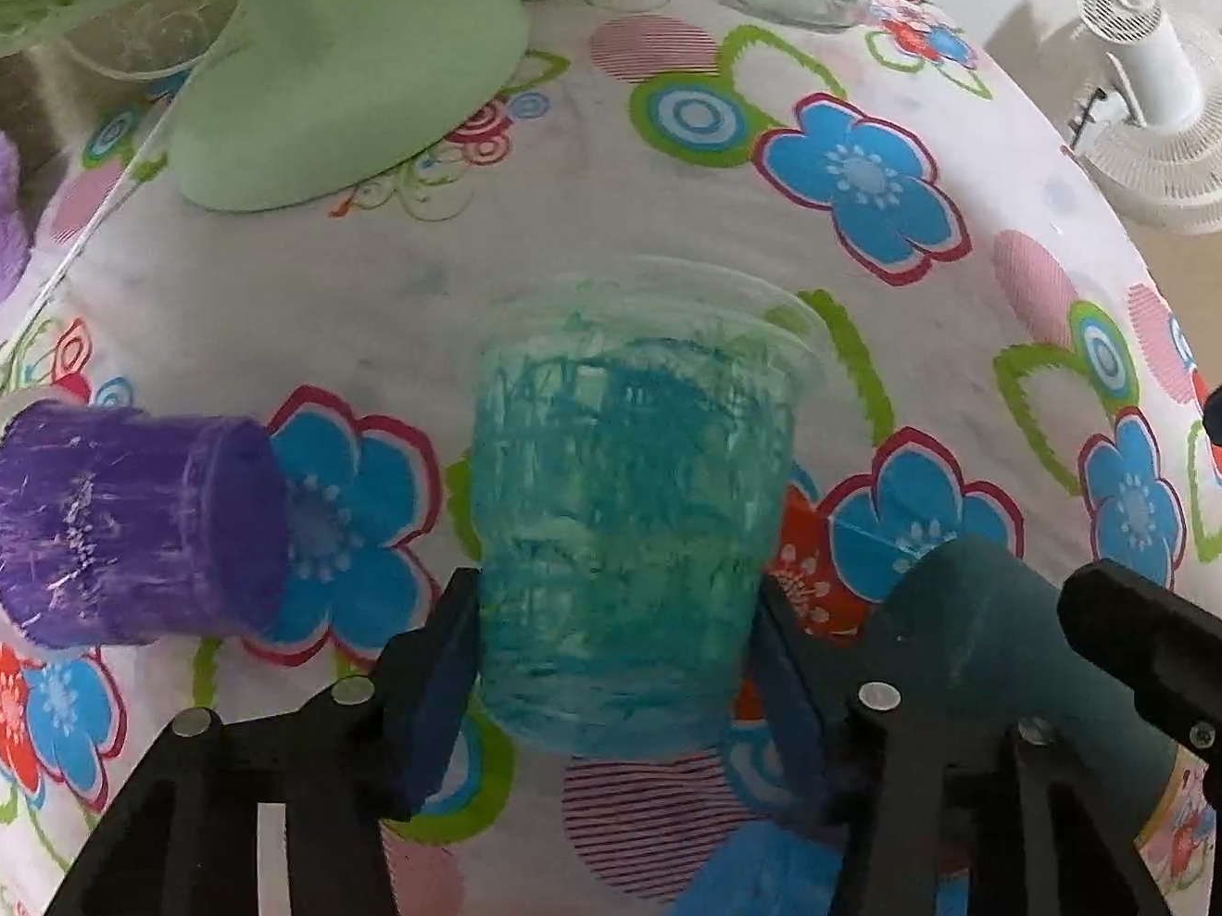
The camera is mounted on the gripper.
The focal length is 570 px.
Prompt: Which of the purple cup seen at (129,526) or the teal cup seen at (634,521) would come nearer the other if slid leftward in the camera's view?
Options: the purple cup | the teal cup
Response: the teal cup

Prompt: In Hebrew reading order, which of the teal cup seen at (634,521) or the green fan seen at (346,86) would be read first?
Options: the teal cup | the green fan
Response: the teal cup

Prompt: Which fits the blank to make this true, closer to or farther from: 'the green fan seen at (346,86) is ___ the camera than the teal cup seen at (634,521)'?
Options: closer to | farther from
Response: farther from

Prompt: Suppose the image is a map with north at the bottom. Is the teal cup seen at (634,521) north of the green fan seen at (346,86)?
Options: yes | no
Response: yes

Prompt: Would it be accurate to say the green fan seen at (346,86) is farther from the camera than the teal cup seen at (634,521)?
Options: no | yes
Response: yes

